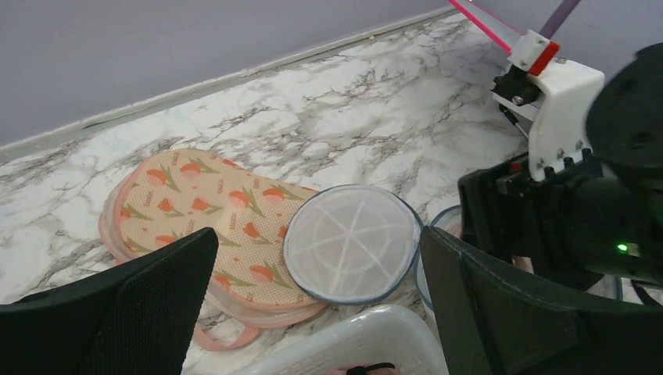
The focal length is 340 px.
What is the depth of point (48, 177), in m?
0.472
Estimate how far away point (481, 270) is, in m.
0.092
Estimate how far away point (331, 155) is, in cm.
51.7
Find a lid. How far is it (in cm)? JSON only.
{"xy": [350, 242], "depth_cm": 38.9}
